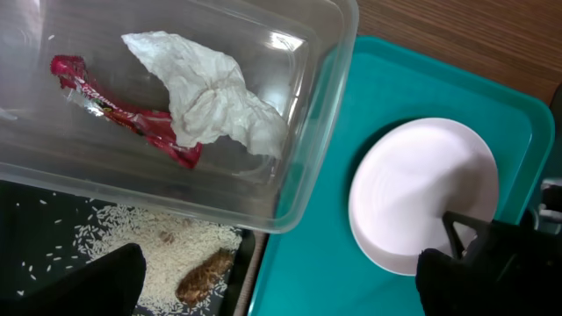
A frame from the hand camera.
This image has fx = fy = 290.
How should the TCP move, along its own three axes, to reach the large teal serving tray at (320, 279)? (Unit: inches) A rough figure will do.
Move the gripper 2 in right, 8 in down and 7 in forward.

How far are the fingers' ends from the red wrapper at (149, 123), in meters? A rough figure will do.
0.21 m, roughly.

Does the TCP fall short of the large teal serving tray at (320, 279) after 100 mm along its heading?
Yes.

